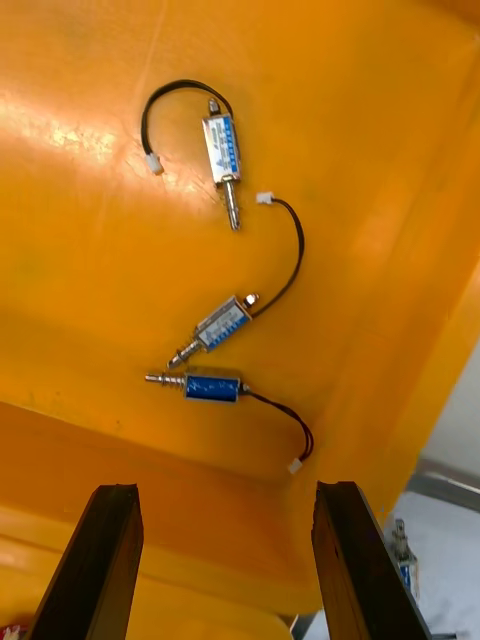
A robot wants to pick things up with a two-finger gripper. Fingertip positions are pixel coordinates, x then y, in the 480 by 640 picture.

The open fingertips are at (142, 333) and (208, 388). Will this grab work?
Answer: No

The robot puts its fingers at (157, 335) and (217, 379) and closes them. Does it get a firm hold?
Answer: No

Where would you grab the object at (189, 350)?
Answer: [[183, 310], [226, 357]]

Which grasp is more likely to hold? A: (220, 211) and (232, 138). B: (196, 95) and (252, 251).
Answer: B

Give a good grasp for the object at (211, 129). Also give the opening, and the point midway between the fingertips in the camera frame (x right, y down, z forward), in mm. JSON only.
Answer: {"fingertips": [[191, 182], [261, 168]], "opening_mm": 36, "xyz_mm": [-2, -67, 196]}

